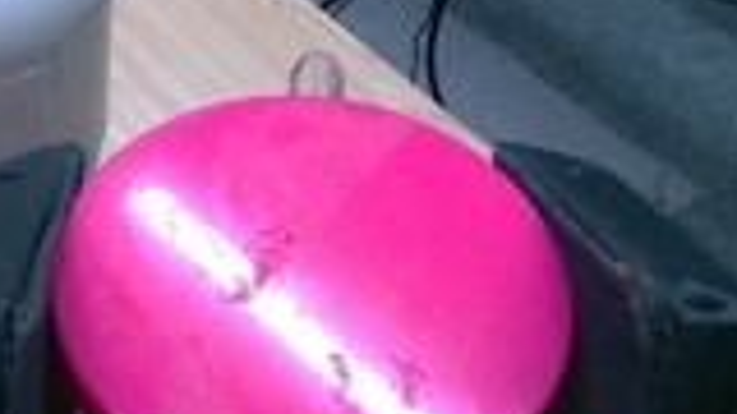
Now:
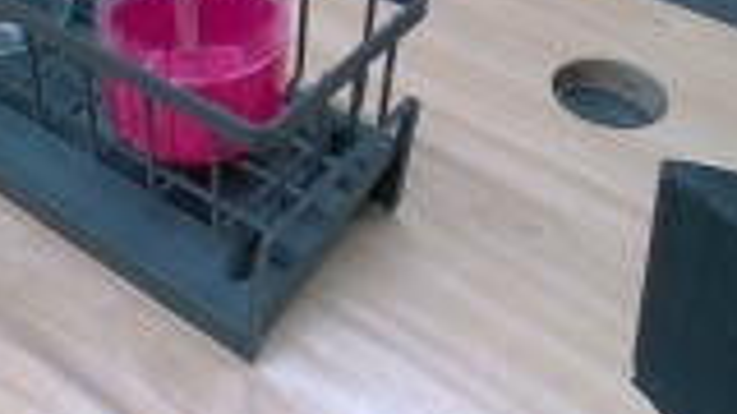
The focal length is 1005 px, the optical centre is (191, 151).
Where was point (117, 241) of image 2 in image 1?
out of view
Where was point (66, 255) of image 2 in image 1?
out of view
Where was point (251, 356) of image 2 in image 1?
out of view
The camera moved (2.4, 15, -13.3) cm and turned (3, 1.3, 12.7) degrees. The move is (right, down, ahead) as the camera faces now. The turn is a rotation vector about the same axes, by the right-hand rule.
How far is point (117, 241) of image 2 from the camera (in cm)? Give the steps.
Match in image 1: out of view, so can't triangulate
Estimated depth ≈ 36.4 cm
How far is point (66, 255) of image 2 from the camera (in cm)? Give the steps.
Match in image 1: out of view, so can't triangulate
Estimated depth ≈ 37.9 cm
